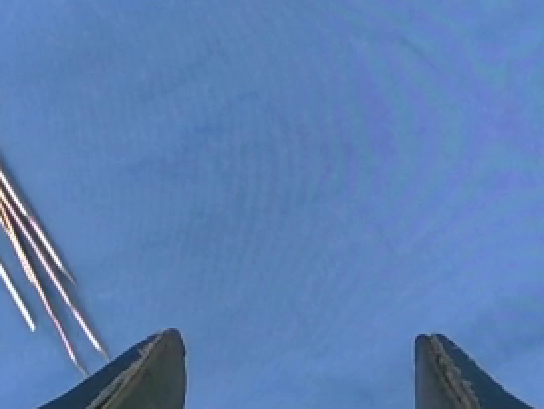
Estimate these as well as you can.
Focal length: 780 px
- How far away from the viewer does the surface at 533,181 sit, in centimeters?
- 36 centimeters
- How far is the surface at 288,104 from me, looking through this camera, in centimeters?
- 33 centimeters
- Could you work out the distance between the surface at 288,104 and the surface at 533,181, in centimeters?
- 12 centimeters
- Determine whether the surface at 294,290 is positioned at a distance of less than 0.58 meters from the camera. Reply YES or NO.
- YES
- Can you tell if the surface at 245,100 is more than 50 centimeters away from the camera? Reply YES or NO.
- NO
